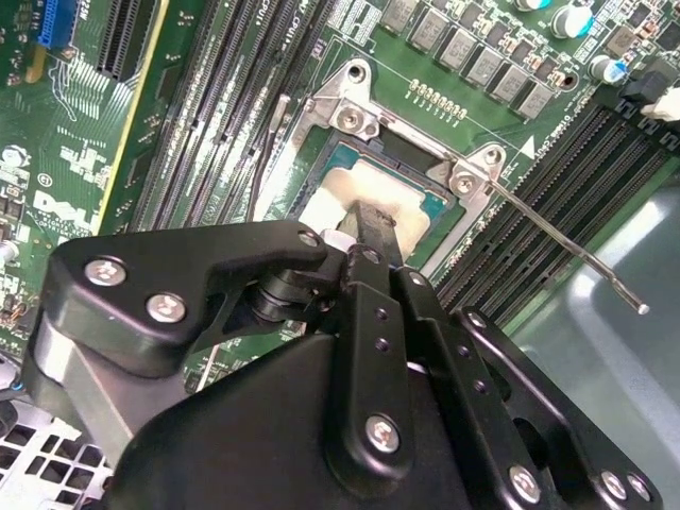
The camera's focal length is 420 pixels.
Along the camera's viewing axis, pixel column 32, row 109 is 143 millimetres out.
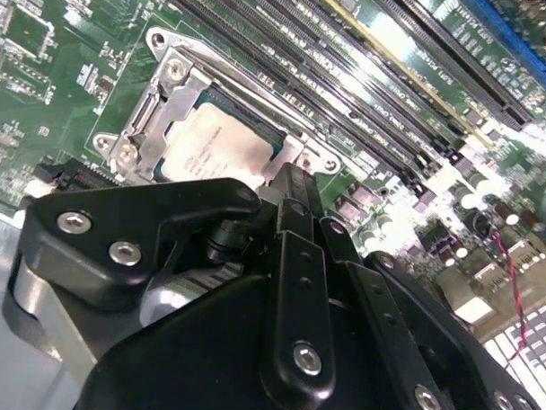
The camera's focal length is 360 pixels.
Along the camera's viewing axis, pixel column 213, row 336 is 67 millimetres out.
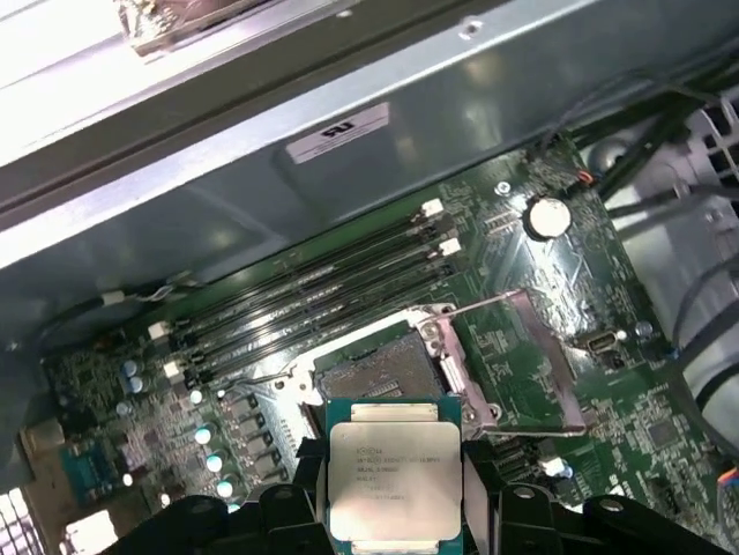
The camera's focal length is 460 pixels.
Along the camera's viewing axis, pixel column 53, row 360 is 247 millimetres out.
